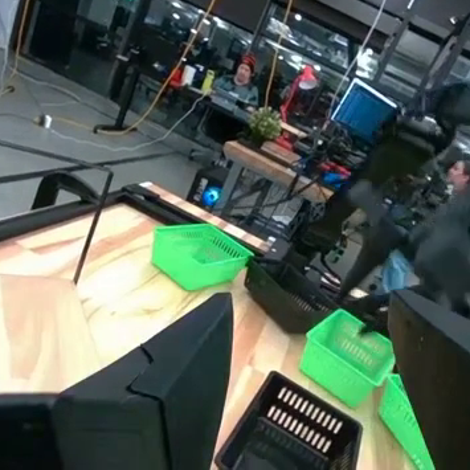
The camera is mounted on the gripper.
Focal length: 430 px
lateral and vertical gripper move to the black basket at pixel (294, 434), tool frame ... 1.6 cm to the right and 31.1 cm down
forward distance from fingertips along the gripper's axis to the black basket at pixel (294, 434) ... 27.1 cm
